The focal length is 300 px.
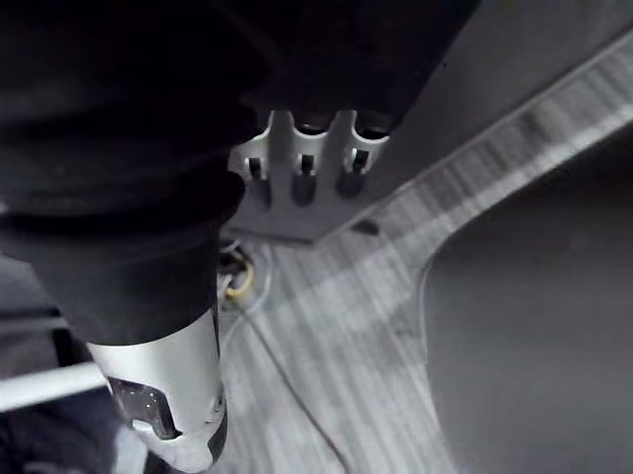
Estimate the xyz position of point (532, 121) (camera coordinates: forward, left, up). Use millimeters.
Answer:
(502, -374, 209)

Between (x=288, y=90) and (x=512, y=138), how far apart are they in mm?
598

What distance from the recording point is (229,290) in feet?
2.776

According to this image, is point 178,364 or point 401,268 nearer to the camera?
point 178,364

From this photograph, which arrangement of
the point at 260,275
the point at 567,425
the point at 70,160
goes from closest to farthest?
the point at 70,160
the point at 567,425
the point at 260,275

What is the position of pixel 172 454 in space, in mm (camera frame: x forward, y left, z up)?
(75, 34, -52)

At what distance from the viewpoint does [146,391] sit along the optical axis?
6.1 centimetres

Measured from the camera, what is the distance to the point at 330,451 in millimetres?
667

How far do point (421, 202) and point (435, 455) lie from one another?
47.3 centimetres

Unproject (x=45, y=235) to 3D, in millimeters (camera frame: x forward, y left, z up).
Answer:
(40, 35, 1)

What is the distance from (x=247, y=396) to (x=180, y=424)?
0.832m

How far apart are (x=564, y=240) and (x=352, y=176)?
10.4cm

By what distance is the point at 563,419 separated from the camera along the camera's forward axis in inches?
5.18

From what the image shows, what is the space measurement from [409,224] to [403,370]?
0.290m

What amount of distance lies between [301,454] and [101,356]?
0.802 meters

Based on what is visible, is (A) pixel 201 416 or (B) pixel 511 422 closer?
(A) pixel 201 416

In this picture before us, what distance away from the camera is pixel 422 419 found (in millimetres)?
566

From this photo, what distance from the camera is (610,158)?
138 mm

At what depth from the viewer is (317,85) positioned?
6.2 cm

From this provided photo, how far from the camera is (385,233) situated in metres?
0.629

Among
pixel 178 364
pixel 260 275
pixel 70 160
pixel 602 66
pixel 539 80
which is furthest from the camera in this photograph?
pixel 260 275

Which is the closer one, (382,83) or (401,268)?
(382,83)

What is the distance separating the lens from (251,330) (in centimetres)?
80.6
